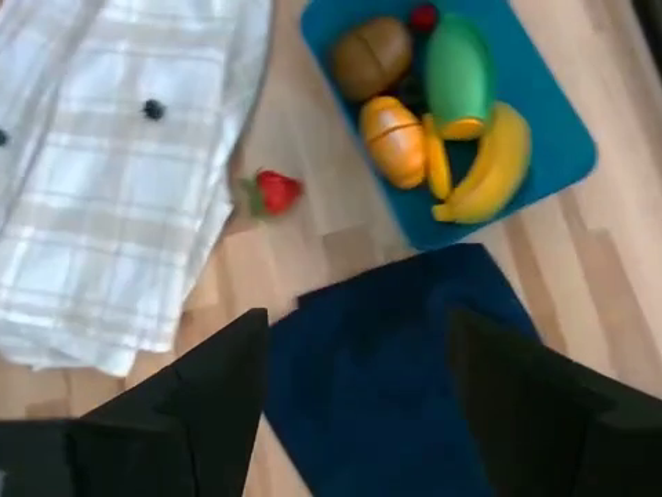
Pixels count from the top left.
How far does the spot at pixel <153, 392> lie from the point of view of this shot, in inches? Just the number.
Answer:
2.6
Say the depth of the spot at pixel <341, 80>. In inches, please. Just the number.
Answer:
12.6
How far into the scene is the spot at pixel <3, 343>, counting from the camera, in inches? Just the number.
Answer:
13.3
